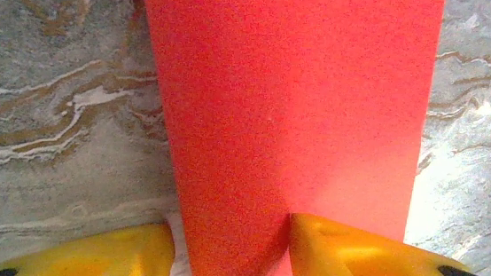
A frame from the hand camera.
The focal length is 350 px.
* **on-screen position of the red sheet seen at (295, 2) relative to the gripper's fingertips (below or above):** above
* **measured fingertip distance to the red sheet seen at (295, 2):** 0.06 metres
